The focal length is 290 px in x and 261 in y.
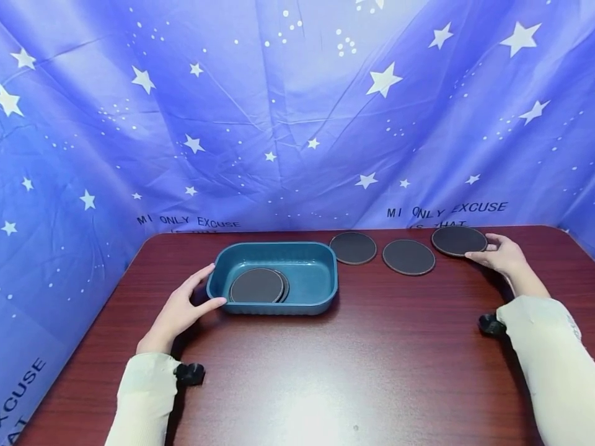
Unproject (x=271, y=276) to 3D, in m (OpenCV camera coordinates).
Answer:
(-0.055, 0.126, 0.606)

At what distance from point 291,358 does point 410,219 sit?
0.429 metres

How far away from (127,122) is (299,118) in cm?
31.9

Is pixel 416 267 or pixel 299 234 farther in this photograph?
pixel 299 234

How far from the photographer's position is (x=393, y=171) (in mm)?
593

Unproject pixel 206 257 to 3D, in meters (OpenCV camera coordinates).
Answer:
(-0.216, 0.093, 0.685)

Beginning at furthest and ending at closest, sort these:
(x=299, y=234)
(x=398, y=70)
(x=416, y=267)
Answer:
(x=299, y=234)
(x=416, y=267)
(x=398, y=70)

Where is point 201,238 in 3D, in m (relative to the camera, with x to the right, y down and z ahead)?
(-0.251, 0.045, 0.752)

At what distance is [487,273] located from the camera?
22.64 inches

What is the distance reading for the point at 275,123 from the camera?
1.574 feet

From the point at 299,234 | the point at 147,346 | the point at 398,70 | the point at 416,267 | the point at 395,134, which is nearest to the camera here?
the point at 398,70

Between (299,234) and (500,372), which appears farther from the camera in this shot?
(299,234)

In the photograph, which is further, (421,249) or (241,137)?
(421,249)

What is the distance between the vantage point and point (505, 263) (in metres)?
0.498

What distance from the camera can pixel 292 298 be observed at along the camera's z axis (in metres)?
0.557

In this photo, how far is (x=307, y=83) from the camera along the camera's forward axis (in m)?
0.426

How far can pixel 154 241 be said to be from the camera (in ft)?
2.499

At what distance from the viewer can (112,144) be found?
0.556 meters

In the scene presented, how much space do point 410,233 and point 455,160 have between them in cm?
20.5

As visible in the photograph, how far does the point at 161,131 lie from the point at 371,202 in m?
0.462

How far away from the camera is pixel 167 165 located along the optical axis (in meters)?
0.610

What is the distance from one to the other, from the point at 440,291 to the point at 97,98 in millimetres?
730

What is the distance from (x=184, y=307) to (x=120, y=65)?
1.494ft
